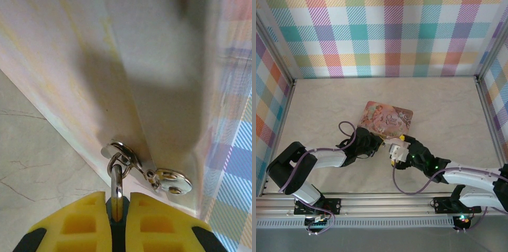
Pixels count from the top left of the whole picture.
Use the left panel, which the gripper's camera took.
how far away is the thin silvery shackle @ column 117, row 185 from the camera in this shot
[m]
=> 0.082 meters
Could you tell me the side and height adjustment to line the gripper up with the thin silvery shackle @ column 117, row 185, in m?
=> left: 0.000 meters, up: 0.016 meters
